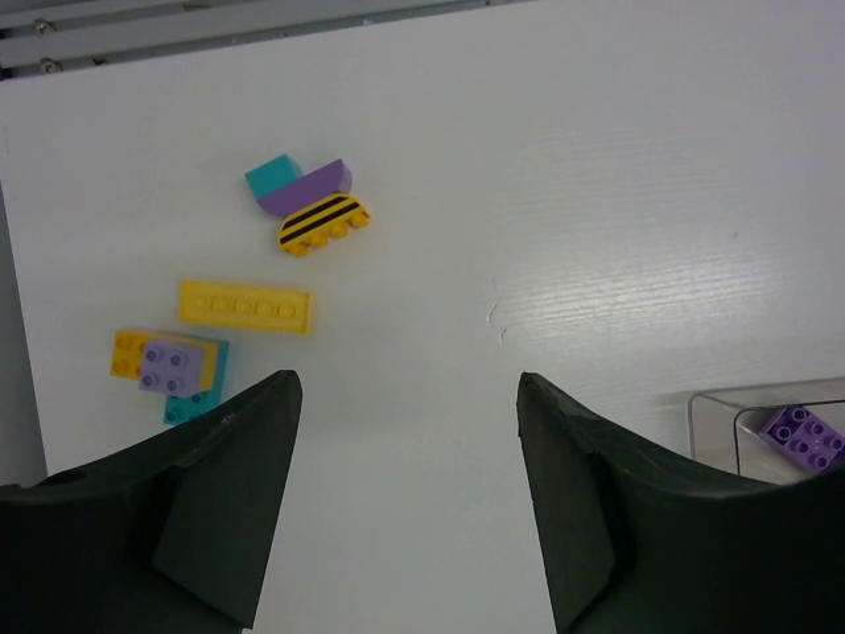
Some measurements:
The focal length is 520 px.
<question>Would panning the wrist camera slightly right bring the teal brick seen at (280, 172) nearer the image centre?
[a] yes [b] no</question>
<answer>b</answer>
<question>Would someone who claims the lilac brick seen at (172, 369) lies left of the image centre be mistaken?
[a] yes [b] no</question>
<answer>b</answer>
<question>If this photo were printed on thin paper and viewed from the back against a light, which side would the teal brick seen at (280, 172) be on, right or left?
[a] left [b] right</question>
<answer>b</answer>
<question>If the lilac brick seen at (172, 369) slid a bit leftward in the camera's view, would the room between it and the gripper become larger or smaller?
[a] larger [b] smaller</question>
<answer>a</answer>
